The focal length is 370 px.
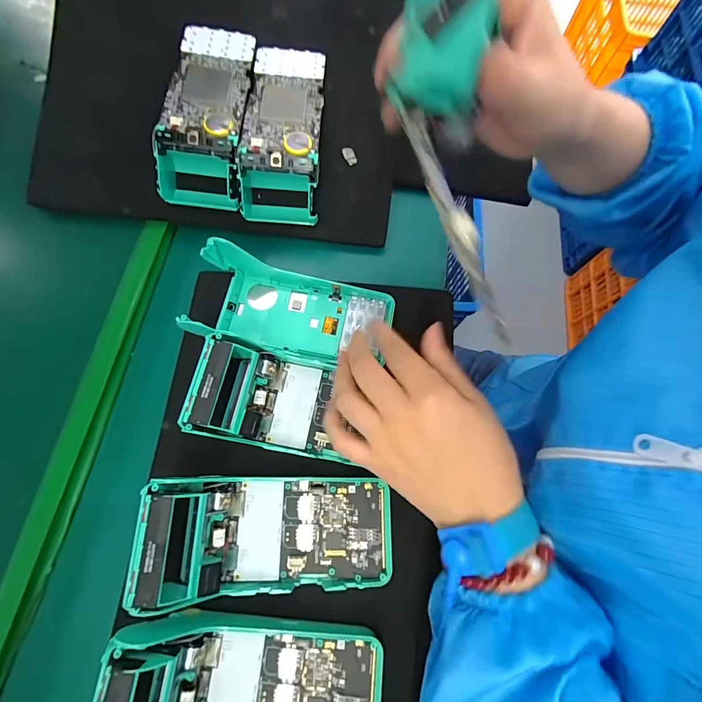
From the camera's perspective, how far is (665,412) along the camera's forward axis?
189mm

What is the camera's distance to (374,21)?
353 mm

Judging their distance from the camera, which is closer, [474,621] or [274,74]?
[474,621]

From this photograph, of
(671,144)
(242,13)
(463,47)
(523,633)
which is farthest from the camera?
(242,13)

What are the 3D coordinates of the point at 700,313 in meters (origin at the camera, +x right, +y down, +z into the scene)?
(0.200, -0.022, 0.206)

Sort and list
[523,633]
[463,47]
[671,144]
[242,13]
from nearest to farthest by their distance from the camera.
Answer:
[463,47], [523,633], [671,144], [242,13]

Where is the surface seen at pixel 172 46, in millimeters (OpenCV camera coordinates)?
(-168, -288, 337)

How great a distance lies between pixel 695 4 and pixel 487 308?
94.3cm

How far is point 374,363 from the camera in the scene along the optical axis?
252mm

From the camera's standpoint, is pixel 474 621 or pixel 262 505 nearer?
pixel 474 621

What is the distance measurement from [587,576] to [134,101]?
52.8 centimetres

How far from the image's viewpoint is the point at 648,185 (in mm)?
263

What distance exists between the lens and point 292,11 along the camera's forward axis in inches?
13.70

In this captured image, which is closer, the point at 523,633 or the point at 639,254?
the point at 523,633

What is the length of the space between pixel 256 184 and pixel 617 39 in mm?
1258

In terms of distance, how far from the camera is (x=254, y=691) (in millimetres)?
261

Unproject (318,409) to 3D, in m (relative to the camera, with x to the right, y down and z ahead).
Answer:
(-0.027, 0.049, 0.310)

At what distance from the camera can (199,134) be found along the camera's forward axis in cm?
30.7

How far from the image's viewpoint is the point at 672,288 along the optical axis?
0.731 feet

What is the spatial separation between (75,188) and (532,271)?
1.774 feet

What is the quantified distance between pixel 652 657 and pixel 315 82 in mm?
470

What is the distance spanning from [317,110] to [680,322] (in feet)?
1.071

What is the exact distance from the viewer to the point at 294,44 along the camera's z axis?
0.345 meters
